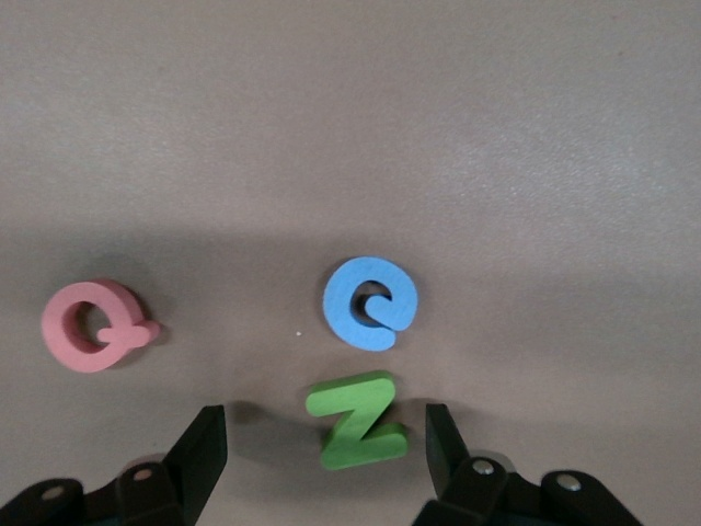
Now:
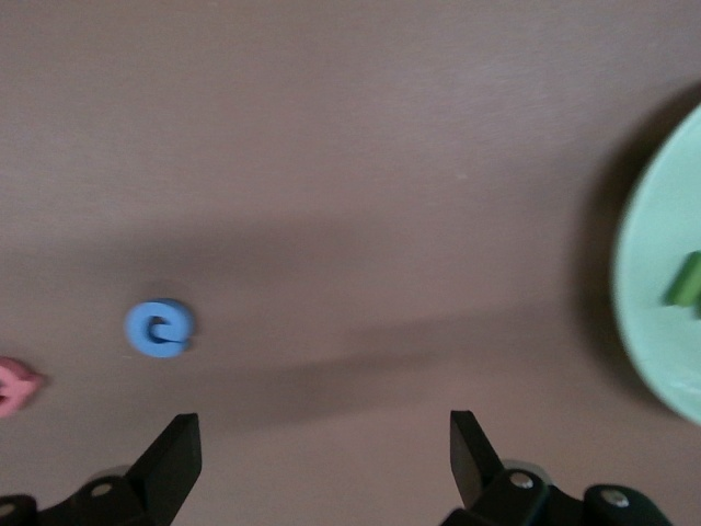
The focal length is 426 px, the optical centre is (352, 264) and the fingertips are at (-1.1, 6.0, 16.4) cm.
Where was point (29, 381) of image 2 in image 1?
[144, 329]
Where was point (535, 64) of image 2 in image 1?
out of view
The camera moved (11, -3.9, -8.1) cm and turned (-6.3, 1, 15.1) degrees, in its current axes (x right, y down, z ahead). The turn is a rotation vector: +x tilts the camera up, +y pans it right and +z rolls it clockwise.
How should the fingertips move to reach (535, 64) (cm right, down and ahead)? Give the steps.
Same point in image 1: out of view, so can't triangulate
Depth by eye ≈ 20.8 cm
Right of the camera = (x - centre x) * depth / focal length = (535 - 352) * 20.8 / 426 = 8.9 cm
Down from the camera = (y - centre y) * depth / focal length = (64 - 264) * 20.8 / 426 = -9.8 cm
From the fingertips = (right, down, depth) - fingertips = (8.9, -9.8, 20.8) - (-1.1, 6.0, 16.4) = (10.0, -15.8, 4.4) cm
If I closed now, would that point be between the fingertips? no
